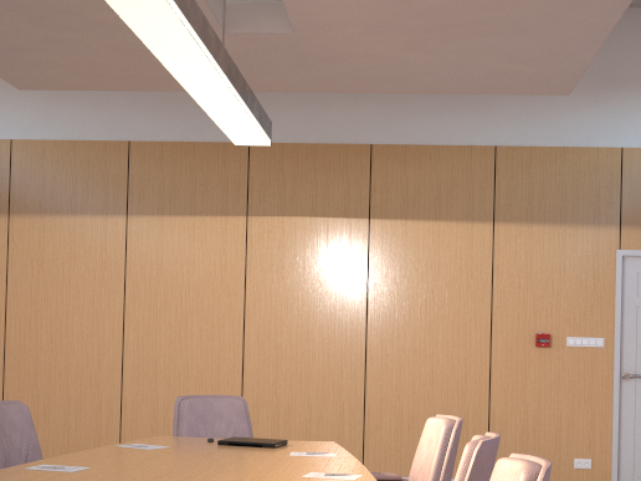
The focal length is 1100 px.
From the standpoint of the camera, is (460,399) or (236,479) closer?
(236,479)

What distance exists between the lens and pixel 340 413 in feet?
31.5

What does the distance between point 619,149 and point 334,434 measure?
350 centimetres

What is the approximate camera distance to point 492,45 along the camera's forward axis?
21.7 feet

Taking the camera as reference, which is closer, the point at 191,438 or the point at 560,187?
the point at 191,438

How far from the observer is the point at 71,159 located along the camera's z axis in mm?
9984

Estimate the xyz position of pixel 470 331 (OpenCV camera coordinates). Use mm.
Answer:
(1305, 792, 9574)

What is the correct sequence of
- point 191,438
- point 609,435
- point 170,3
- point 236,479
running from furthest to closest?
point 609,435, point 191,438, point 236,479, point 170,3

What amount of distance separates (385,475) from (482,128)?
466 centimetres

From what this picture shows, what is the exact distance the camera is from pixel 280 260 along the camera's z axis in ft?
32.0

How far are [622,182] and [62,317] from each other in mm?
5080

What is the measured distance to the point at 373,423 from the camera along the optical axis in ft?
31.4

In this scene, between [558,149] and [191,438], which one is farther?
[558,149]

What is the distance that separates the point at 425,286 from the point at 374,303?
1.54 ft

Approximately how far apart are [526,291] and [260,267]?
2.34 m

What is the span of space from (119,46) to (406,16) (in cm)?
189

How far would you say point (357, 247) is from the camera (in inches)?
382

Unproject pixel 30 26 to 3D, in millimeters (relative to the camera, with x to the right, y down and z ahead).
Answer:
(-1685, -1237, 6496)

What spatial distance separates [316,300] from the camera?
9705 millimetres

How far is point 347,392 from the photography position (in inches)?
378

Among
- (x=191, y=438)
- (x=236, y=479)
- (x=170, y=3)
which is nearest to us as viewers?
(x=170, y=3)

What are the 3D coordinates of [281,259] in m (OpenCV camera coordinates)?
(-0.35, 0.17, 9.76)

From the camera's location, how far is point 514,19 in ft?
20.0
